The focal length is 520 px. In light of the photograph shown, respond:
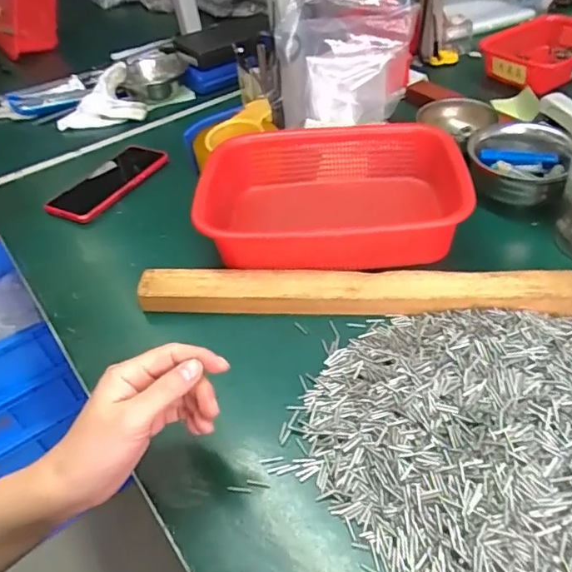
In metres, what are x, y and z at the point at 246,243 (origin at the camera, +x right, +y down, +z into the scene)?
(-0.037, -0.042, 0.509)

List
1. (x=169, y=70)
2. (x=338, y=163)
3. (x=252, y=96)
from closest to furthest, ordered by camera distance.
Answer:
(x=338, y=163) < (x=252, y=96) < (x=169, y=70)

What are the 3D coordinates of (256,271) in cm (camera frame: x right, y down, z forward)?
(-3.0, -1.6, 53.7)

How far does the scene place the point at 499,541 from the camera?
0.332 m

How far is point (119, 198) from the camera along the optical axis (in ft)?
2.272

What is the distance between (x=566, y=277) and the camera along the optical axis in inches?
18.34

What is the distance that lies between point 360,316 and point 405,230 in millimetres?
95

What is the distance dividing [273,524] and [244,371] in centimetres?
14.2

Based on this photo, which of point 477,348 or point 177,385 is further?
point 477,348

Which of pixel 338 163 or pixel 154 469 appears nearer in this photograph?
pixel 154 469

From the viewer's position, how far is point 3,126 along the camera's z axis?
926mm

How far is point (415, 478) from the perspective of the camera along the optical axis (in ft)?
1.198

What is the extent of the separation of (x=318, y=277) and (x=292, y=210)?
18.7cm

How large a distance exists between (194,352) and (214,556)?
5.47 inches

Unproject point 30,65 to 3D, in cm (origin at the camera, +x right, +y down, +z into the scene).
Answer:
(-55.2, -48.1, 115.6)

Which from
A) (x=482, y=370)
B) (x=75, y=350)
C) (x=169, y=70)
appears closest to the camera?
(x=482, y=370)

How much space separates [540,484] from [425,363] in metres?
0.124

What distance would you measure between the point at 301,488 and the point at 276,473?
0.023 metres

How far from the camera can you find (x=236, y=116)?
2.326 ft

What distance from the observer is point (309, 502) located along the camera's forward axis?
38.5 cm

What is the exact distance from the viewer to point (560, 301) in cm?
45.8

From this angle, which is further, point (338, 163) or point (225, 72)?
point (225, 72)

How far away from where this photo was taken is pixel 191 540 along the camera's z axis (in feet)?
1.245
